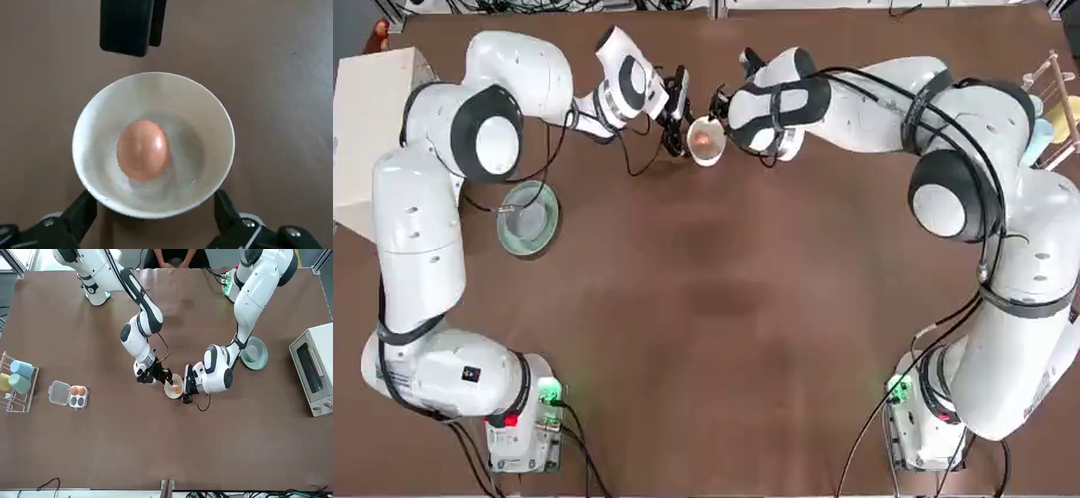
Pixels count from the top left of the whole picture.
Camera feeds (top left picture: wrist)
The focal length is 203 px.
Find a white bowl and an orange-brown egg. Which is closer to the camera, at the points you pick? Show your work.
White bowl: pixel (209, 112), depth ≈ 17.0 cm
Orange-brown egg: pixel (142, 151), depth ≈ 14.9 cm
Compare the depths: 14.9 < 17.0
Closer to the camera: orange-brown egg
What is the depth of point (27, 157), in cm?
18.8
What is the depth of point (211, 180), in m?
0.15
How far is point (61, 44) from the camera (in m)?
0.26
